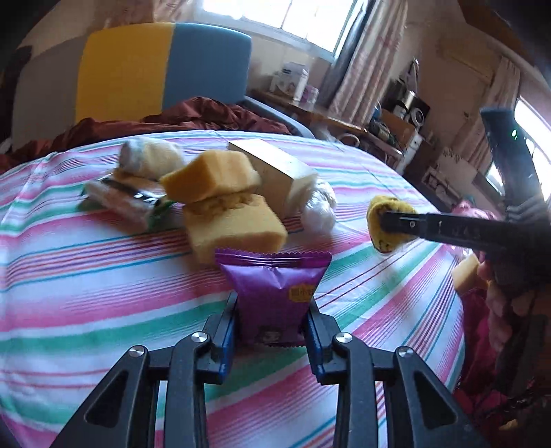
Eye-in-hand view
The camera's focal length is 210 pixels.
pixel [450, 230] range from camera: 3.6 inches
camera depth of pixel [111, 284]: 4.4 inches
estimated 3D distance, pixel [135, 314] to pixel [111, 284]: 1.2 inches
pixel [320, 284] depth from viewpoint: 6.6 inches
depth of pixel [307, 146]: 17.5 inches
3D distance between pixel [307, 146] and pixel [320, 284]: 14.8 inches
